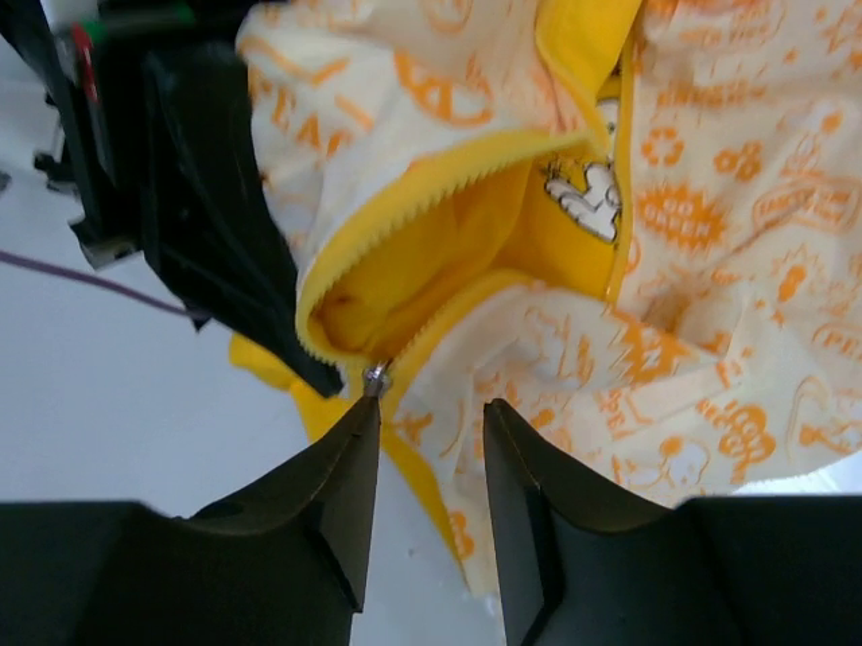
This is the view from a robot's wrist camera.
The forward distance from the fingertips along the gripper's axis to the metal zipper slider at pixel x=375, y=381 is 28 millimeters.
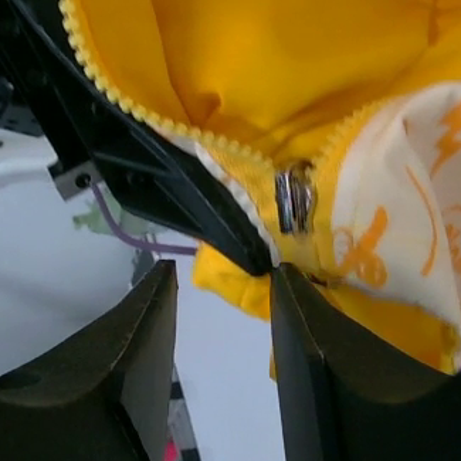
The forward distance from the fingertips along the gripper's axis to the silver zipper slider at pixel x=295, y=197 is 9 millimeters.
